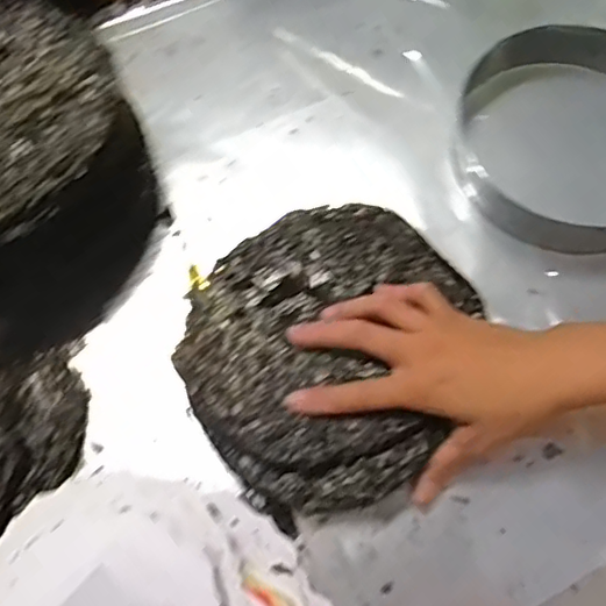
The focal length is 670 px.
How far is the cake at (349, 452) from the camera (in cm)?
46.2
